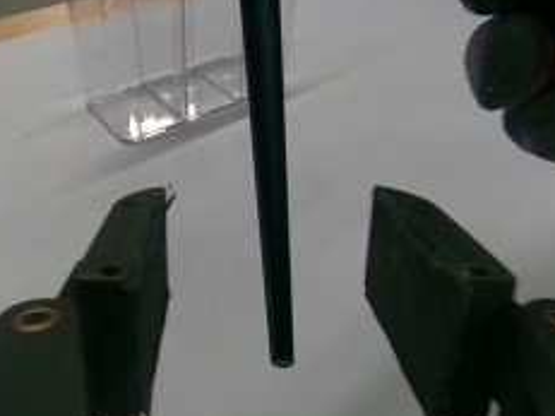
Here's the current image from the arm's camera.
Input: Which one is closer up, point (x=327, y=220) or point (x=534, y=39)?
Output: point (x=534, y=39)
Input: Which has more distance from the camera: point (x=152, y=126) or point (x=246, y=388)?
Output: point (x=152, y=126)
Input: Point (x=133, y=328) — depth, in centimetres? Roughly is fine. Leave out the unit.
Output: 7
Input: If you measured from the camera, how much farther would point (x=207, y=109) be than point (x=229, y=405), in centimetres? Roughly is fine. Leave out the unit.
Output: 13
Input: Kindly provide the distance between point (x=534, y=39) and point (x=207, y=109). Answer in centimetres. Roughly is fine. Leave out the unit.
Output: 23
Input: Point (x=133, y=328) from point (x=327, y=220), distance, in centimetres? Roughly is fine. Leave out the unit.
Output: 20
